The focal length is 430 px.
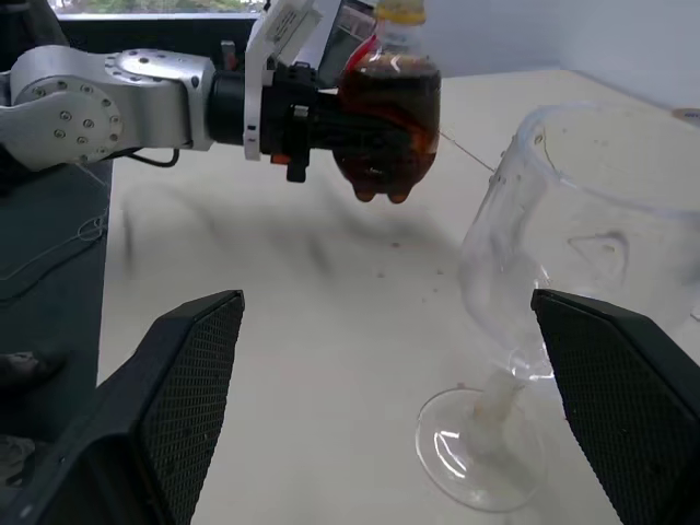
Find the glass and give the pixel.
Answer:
[558, 252]

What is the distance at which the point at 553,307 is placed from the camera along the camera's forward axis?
9.5cm

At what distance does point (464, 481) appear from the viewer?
21.2 centimetres

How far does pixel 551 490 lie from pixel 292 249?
0.754ft

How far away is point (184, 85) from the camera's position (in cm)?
26.6

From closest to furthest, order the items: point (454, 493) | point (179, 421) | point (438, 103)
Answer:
1. point (179, 421)
2. point (454, 493)
3. point (438, 103)

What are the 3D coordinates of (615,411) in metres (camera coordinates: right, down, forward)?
(0.046, 0.026, 0.073)

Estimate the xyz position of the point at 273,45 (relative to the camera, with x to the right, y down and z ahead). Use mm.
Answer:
(-42, -125, 249)

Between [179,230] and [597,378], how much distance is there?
1.088 feet

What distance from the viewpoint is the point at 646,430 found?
2.58 inches

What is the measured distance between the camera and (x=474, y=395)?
0.248 m

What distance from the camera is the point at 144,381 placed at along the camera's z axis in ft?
0.202

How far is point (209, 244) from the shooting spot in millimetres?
340

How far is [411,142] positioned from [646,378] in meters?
0.240

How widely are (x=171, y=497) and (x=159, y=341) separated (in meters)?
0.024

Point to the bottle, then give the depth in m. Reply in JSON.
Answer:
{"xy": [398, 92], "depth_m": 0.264}

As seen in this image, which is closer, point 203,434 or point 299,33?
point 203,434

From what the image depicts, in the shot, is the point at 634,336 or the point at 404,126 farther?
the point at 404,126

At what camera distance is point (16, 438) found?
848mm
